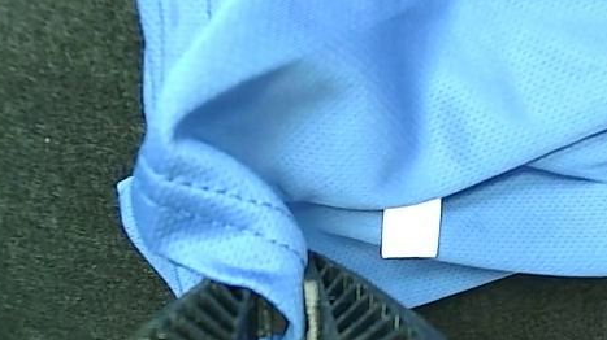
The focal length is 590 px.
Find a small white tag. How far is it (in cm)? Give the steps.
Location: (408, 234)
Endpoints: (381, 228), (439, 228)
Span in the image = 439 − 381 = 58 px
Real span ≈ 1.5 cm
Distance = focal length × real span / span in the image = 590 × 1.5 / 58 = 15.3 cm
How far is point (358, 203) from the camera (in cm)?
14.4
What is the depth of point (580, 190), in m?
0.155
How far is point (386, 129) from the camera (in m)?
0.141
